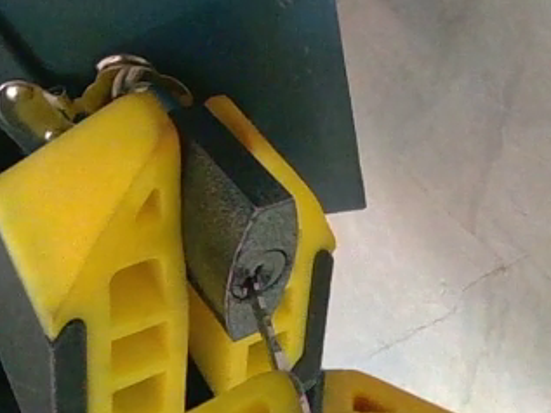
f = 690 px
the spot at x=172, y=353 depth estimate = 13 centimetres.
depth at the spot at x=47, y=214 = 12 centimetres.
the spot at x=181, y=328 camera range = 13 centimetres.
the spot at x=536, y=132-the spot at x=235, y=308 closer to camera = The spot at x=235, y=308.
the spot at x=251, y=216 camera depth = 11 centimetres.
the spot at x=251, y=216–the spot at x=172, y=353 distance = 4 centimetres.
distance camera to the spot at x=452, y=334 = 26 centimetres.
